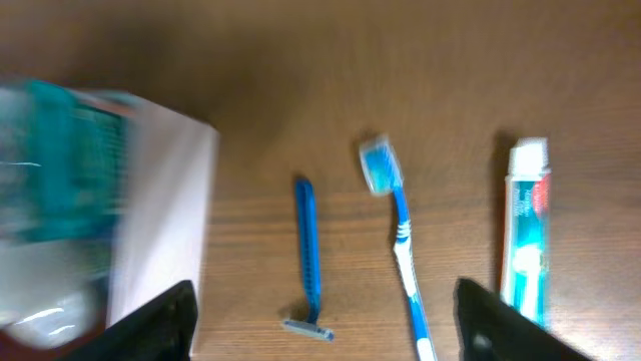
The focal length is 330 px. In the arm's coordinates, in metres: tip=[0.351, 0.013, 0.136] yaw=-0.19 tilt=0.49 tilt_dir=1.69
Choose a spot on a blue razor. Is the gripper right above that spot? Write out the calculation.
Blue razor: pixel (305, 327)
Where the gripper would land: (351, 232)
Offset right in the image ≈ -0.032 m
Offset up in the image ≈ -0.068 m
Image right, in the arm's axes = (cos(yaw), sin(yaw)) = (cos(-0.19), sin(-0.19)) = (0.982, -0.189)
Image up, in the arm's axes = (-sin(yaw), cos(yaw)) = (0.189, 0.982)
Move = offset right × image right + offset up × image up = -0.032 × (0.982, -0.189) + (-0.068) × (0.189, 0.982) = (-0.044, -0.061) m
New position = tip + move = (0.351, 0.013) + (-0.044, -0.061) = (0.307, -0.048) m
Length of the move = √((-0.044)² + (-0.061)²) = 0.075 m
Lined up (within 0.02 m)? 0.075 ≥ 0.02, so no
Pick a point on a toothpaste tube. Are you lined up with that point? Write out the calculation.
Toothpaste tube: pixel (524, 276)
Where the gripper would land: (351, 232)
Offset right in the image ≈ 0.112 m
Offset up in the image ≈ -0.023 m
Image right, in the arm's axes = (cos(yaw), sin(yaw)) = (cos(-0.19), sin(-0.19)) = (0.982, -0.189)
Image up, in the arm's axes = (-sin(yaw), cos(yaw)) = (0.189, 0.982)
Move = offset right × image right + offset up × image up = 0.112 × (0.982, -0.189) + (-0.023) × (0.189, 0.982) = (0.106, -0.044) m
New position = tip + move = (0.351, 0.013) + (0.106, -0.044) = (0.457, -0.031) m
Length of the move = √(0.106² + (-0.044)²) = 0.115 m
Lined up (within 0.02 m)? 0.115 ≥ 0.02, so no
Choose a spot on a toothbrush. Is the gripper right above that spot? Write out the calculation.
Toothbrush: pixel (382, 169)
Where the gripper would land: (351, 232)
Offset right in the image ≈ 0.023 m
Offset up in the image ≈ 0.046 m
Image right, in the arm's axes = (cos(yaw), sin(yaw)) = (cos(-0.19), sin(-0.19)) = (0.982, -0.189)
Image up, in the arm's axes = (-sin(yaw), cos(yaw)) = (0.189, 0.982)
Move = offset right × image right + offset up × image up = 0.023 × (0.982, -0.189) + 0.046 × (0.189, 0.982) = (0.031, 0.041) m
New position = tip + move = (0.351, 0.013) + (0.031, 0.041) = (0.382, 0.054) m
Length of the move = √(0.031² + 0.041²) = 0.051 m
Lined up (within 0.02 m)? 0.051 ≥ 0.02, so no
